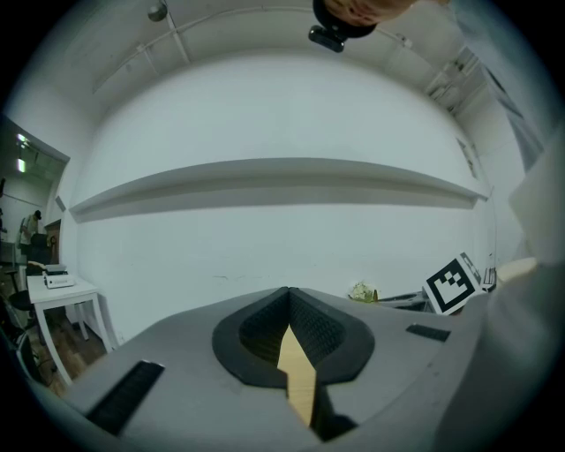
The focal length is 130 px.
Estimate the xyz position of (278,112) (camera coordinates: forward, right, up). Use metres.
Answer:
(0.540, -0.021, 0.554)

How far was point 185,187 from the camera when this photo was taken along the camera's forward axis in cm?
63.0

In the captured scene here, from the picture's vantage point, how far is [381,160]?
1.709 ft

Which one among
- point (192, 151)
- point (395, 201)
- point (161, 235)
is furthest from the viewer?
point (395, 201)

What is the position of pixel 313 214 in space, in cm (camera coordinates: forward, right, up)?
(63.6, 15.1, 5.4)

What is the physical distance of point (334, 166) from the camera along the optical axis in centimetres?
55.7

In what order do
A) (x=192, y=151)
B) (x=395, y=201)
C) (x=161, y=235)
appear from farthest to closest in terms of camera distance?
(x=395, y=201) → (x=161, y=235) → (x=192, y=151)

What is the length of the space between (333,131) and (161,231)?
1.035m

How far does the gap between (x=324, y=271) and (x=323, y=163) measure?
0.496 metres

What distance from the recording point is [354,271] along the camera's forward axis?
1.993 ft

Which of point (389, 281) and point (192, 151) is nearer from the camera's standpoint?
point (192, 151)

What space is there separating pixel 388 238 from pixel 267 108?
95.6 cm

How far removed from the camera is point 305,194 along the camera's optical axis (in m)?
0.647

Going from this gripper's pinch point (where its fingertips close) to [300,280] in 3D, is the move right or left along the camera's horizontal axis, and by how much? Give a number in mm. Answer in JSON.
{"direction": "right", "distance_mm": 75}

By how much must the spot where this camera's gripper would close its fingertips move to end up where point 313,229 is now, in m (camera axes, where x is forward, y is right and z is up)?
(0.517, 0.140, 0.030)

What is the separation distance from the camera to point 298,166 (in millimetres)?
562

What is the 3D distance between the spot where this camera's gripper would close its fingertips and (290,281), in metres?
0.527

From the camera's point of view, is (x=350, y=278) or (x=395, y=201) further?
(x=395, y=201)

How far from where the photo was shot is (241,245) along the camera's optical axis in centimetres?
60.5

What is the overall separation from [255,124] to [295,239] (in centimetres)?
57.0

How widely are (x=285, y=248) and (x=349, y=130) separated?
0.665m

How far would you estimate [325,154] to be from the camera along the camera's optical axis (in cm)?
50.8

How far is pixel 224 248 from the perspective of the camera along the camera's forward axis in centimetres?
60.0

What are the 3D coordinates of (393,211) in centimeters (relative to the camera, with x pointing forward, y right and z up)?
(65.9, 65.7, 8.1)

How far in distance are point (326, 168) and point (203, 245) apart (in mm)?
697

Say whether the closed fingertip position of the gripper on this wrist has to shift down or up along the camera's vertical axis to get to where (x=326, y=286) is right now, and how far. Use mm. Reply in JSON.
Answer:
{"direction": "down", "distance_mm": 245}

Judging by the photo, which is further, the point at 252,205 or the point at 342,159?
the point at 252,205
